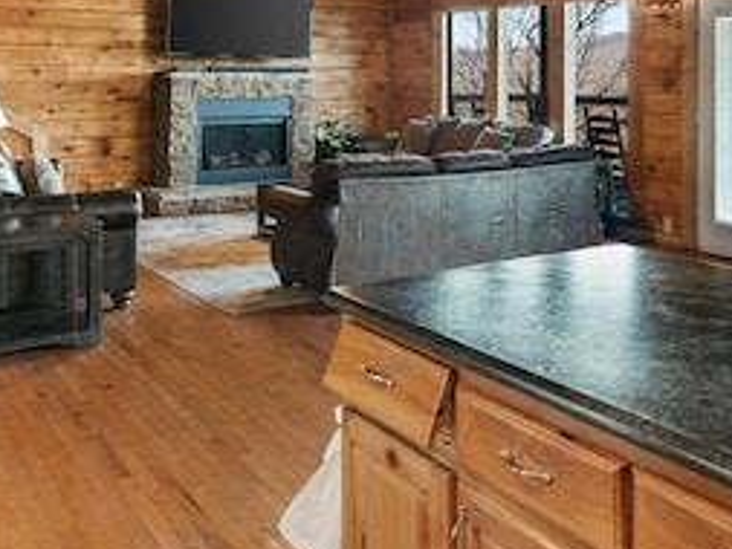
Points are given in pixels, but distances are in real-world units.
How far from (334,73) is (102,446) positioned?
7752 mm

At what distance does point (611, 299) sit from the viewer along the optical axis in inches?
79.4

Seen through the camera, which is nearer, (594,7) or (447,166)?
(447,166)

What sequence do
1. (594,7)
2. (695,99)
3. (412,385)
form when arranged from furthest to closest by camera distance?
(594,7), (695,99), (412,385)

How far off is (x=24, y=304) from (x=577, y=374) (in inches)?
173

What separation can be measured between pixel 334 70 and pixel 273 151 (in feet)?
3.97

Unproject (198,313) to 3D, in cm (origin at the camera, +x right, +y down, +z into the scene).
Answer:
(-93, 21, 592)

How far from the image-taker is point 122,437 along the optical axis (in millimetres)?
3927

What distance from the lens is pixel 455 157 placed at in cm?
626

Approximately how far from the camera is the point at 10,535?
313cm

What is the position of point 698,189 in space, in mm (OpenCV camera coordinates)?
(2588, -662, 7319)

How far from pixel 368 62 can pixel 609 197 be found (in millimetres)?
4151

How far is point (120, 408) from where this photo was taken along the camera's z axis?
4.26 meters

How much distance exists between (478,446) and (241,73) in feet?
29.7

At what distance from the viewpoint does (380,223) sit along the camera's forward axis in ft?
19.5

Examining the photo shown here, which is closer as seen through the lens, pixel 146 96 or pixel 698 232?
pixel 698 232

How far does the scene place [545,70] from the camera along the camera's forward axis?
29.5ft

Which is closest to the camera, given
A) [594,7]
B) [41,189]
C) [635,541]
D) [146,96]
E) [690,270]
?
[635,541]

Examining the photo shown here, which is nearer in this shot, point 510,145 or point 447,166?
point 447,166

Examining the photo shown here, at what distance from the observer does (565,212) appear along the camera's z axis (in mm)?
6963

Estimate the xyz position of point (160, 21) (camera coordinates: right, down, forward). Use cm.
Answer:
(-199, -253, 1005)

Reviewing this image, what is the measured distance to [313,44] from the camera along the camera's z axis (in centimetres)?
1084

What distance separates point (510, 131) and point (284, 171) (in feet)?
10.8
